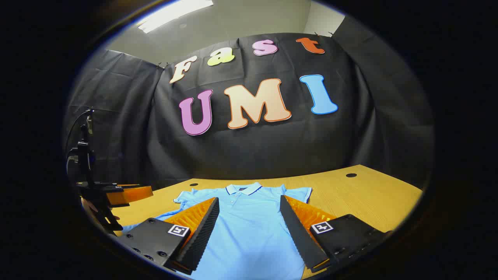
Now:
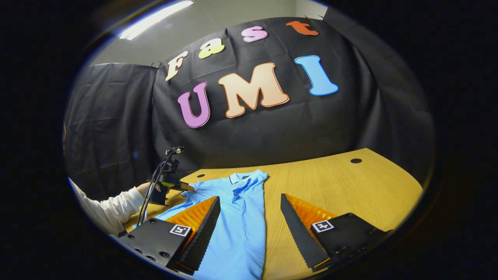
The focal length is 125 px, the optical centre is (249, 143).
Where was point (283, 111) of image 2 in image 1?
[284, 127]
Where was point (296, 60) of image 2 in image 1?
[301, 78]
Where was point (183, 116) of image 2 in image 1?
[182, 122]
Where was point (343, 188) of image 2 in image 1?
[342, 199]
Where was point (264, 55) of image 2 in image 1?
[272, 71]
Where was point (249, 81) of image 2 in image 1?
[254, 95]
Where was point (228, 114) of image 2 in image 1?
[230, 125]
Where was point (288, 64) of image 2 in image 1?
[293, 82]
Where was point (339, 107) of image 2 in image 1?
[336, 126]
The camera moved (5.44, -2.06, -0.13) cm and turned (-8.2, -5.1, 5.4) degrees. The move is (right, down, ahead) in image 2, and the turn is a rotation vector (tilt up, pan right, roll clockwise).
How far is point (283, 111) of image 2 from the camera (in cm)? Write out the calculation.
Same point in image 1: (284, 127)
Lens distortion: too large to triangulate
Estimated depth ≈ 60.6 cm
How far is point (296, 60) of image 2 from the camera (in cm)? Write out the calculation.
Same point in image 1: (301, 78)
Lens distortion: too large to triangulate
Estimated depth ≈ 52.8 cm
